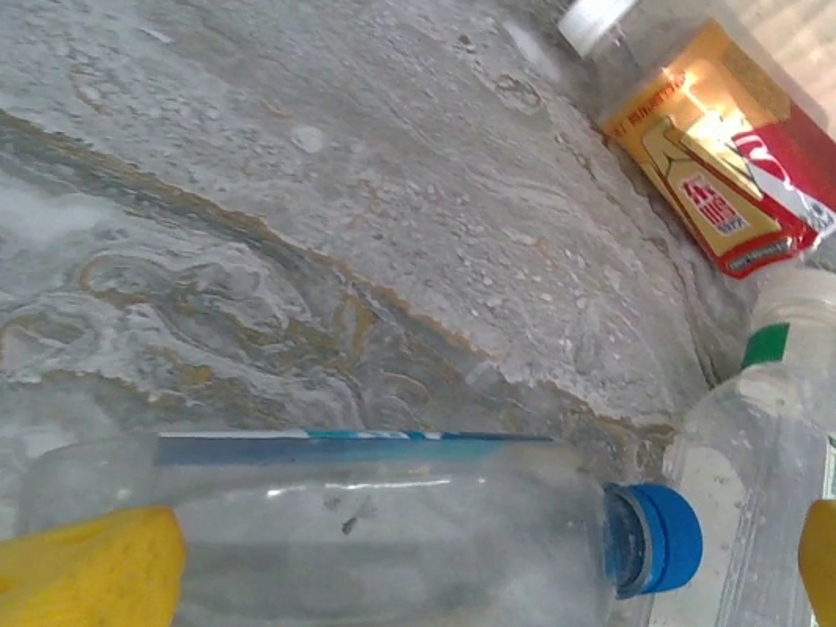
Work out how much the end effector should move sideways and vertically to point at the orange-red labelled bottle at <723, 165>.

Right 0.088 m, up 0.020 m.

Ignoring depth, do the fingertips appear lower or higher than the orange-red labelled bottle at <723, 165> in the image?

Lower.

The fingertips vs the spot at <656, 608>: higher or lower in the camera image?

Higher.

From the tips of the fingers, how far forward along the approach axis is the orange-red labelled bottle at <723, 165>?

Roughly 0.163 m.

